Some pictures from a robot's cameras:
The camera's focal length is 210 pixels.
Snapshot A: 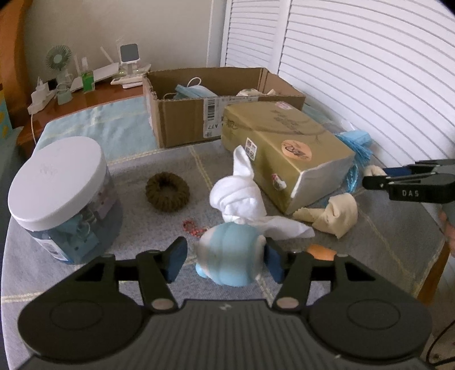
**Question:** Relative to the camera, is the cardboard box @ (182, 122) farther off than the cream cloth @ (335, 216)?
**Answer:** yes

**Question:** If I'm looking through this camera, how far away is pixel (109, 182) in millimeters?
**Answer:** Looks like 183 millimetres.

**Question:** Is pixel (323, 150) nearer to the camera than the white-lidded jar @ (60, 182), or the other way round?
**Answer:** The white-lidded jar @ (60, 182) is closer to the camera.

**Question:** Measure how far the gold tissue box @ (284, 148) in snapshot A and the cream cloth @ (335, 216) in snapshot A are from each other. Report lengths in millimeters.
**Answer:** About 79 millimetres.

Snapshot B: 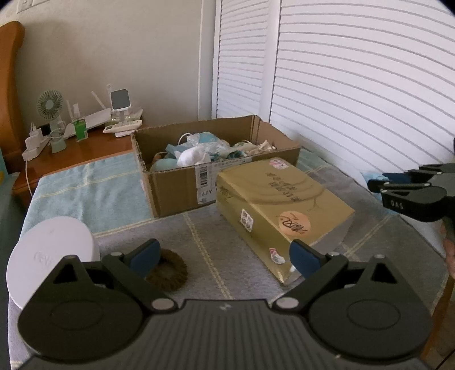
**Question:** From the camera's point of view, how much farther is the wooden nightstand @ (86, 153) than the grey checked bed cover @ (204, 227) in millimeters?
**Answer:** My estimate is 272 millimetres.

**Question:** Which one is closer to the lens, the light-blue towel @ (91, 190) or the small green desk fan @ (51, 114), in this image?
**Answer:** The light-blue towel is nearer.

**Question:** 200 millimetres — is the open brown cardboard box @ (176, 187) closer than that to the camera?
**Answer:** no

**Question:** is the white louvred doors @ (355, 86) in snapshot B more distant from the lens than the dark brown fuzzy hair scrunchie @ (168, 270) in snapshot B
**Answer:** yes

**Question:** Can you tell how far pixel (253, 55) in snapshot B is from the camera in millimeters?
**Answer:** Roughly 577 millimetres.

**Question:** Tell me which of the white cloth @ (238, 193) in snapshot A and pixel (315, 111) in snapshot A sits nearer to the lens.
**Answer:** The white cloth @ (238, 193) in snapshot A, by the look of it.

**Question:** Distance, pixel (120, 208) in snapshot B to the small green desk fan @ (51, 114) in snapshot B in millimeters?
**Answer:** Estimated: 546 millimetres.

